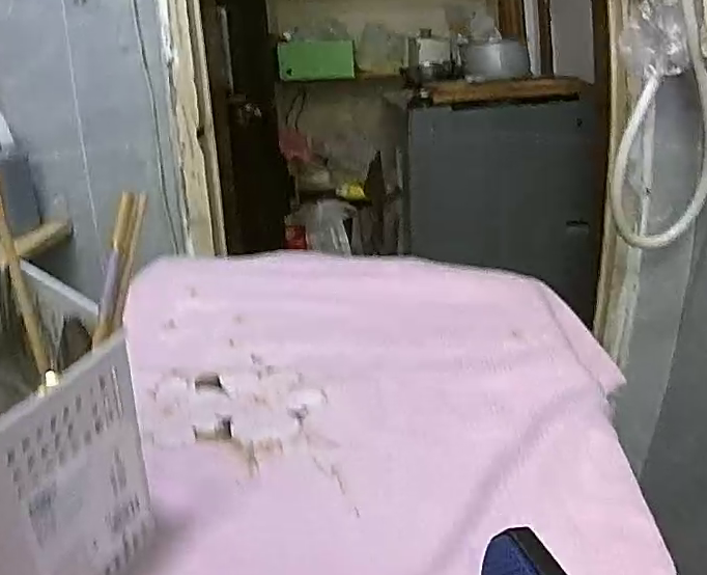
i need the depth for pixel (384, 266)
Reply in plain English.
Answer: The camera sees pixel (384, 266) at a depth of 72.4 centimeters.
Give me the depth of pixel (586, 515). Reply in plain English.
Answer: The z-distance from the camera to pixel (586, 515) is 36.4 centimeters.
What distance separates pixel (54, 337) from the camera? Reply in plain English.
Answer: The distance from the camera to pixel (54, 337) is 31.6 centimeters.
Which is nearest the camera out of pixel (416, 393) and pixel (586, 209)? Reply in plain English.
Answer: Out of pixel (416, 393) and pixel (586, 209), closest to the camera is pixel (416, 393).
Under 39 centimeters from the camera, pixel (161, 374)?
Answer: No.
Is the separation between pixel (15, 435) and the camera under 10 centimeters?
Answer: No.
